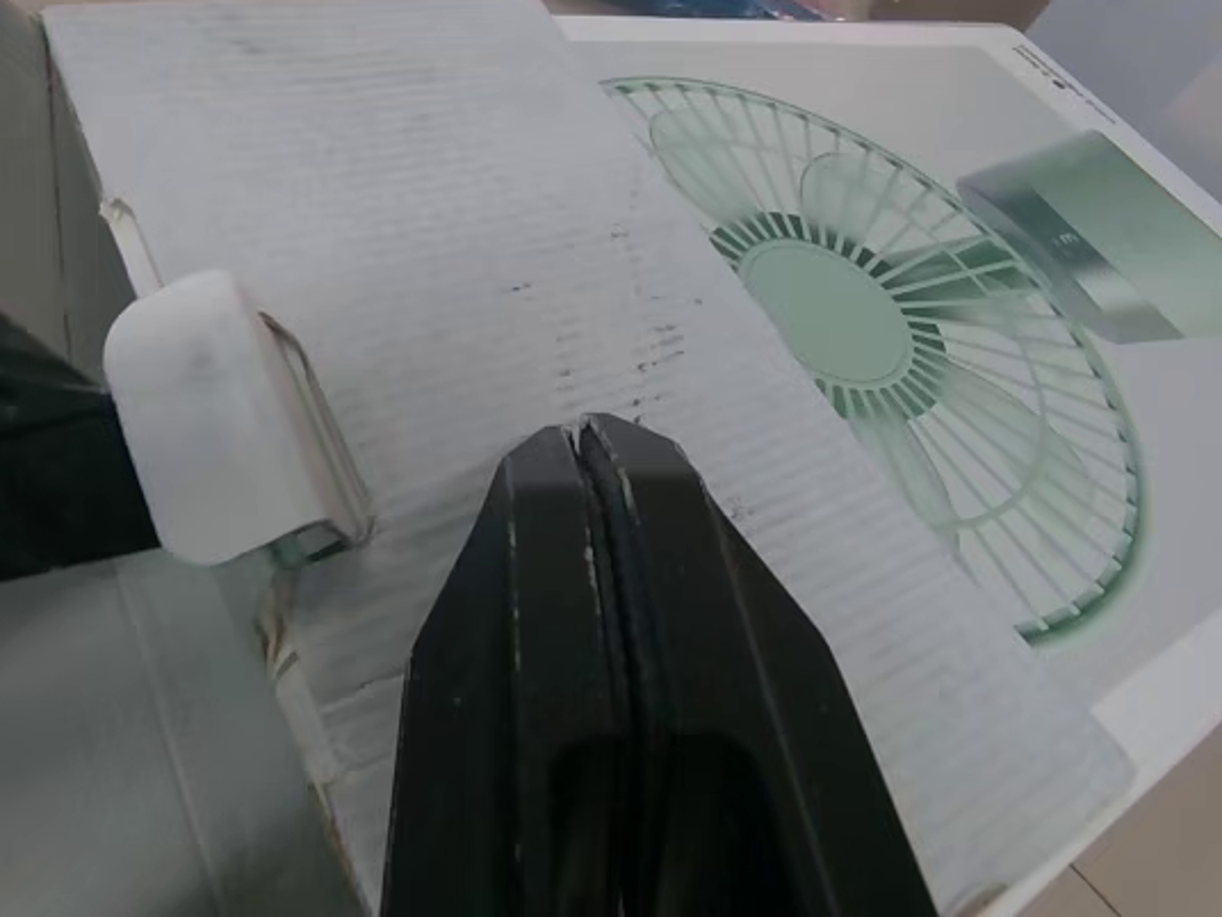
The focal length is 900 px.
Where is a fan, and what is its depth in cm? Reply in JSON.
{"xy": [981, 398], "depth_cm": 13.3}
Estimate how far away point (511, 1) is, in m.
0.16
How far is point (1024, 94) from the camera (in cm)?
21.1
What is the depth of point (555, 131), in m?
0.14
